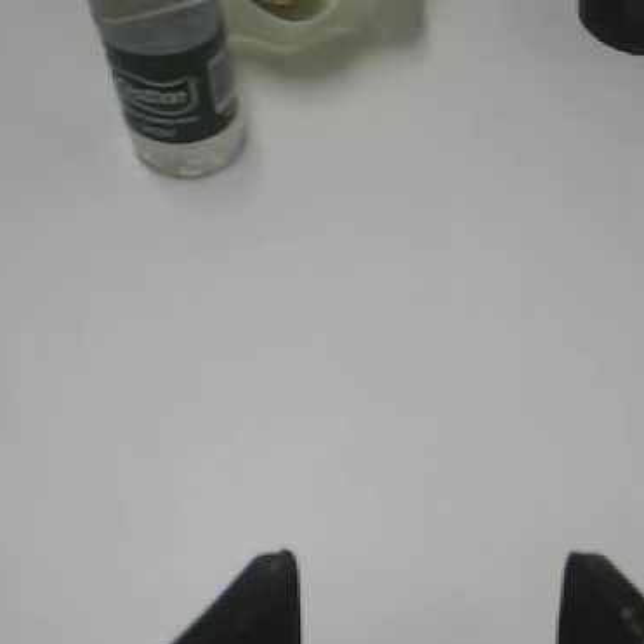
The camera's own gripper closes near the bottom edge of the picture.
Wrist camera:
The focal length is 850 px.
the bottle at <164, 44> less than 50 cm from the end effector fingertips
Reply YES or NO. YES
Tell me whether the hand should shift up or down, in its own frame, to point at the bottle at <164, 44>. up
